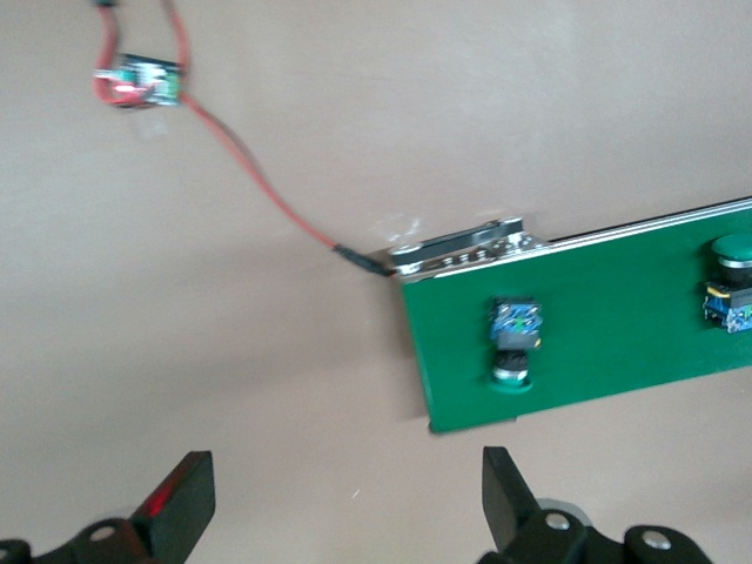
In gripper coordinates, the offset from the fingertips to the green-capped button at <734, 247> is 30.3cm right, 7.6cm up and 21.6cm forward.
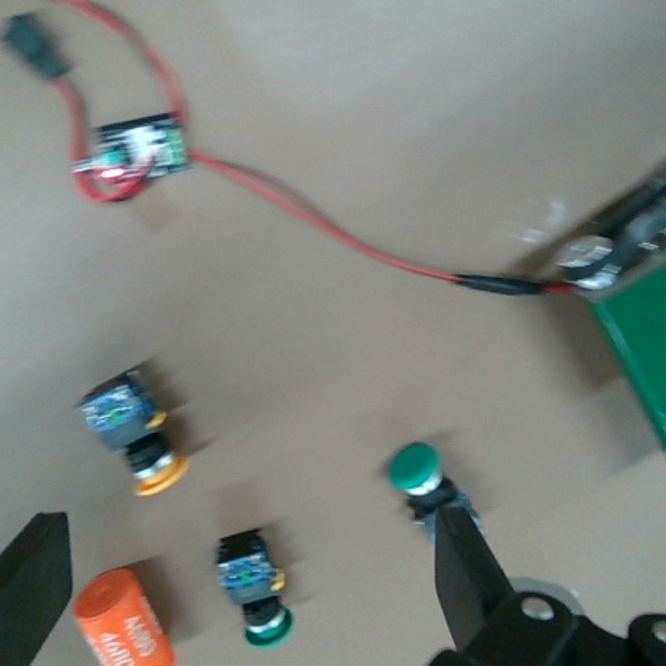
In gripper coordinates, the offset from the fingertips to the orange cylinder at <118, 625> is 11.3cm left, 19.4cm down and 24.7cm forward.
